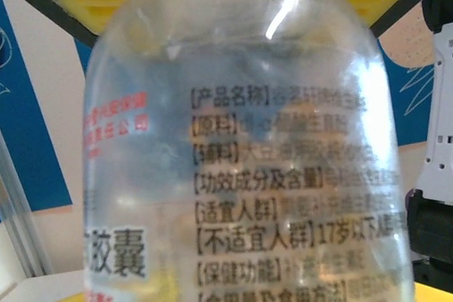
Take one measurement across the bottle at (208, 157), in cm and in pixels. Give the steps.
True size ≈ 5.4 cm
Endpoints: (83, 157), (397, 157)
Size in pixels = 397 - 83 = 314 px
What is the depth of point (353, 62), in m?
0.059
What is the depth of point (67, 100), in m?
0.708
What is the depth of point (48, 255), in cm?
78.7
